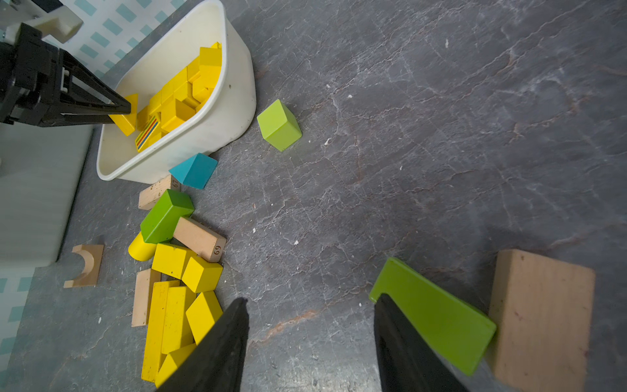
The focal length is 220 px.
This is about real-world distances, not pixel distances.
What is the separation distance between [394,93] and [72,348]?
559mm

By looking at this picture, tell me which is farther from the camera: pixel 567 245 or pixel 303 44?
pixel 303 44

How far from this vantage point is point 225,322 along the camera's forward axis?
0.078m

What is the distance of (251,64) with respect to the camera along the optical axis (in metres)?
0.283

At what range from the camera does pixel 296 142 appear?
0.234 metres

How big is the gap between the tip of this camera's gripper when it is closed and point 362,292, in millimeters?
88

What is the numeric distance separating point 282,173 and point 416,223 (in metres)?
0.134

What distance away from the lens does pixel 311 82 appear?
245mm

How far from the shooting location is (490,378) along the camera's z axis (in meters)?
0.128

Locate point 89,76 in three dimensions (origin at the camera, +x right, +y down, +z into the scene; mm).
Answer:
(-273, -132, 274)

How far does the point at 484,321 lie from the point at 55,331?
612 millimetres

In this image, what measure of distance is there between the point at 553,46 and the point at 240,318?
0.249 meters

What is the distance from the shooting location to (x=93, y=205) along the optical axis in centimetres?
42.9

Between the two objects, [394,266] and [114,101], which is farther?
[114,101]

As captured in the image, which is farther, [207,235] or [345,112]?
[207,235]

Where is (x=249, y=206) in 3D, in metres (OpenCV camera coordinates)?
(-0.065, 0.018, 0.243)

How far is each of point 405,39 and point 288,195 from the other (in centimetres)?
17.6

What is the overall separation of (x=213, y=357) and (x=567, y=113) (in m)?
0.227

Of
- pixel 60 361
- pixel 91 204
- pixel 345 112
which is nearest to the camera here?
pixel 345 112

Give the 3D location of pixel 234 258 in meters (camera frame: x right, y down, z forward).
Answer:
(-0.080, 0.069, 0.237)

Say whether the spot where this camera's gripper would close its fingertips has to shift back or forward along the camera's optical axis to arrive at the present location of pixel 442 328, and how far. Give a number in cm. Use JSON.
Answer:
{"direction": "forward", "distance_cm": 2.4}

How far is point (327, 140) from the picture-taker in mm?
217

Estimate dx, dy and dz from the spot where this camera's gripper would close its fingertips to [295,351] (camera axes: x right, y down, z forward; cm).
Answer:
(-1.1, 7.4, 8.7)

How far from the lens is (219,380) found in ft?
0.232

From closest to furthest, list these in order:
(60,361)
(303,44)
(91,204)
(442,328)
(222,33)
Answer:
(442,328), (222,33), (303,44), (60,361), (91,204)

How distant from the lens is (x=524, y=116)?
0.149 meters

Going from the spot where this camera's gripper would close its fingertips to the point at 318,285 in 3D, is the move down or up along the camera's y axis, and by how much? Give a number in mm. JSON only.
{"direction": "down", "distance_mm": 25}
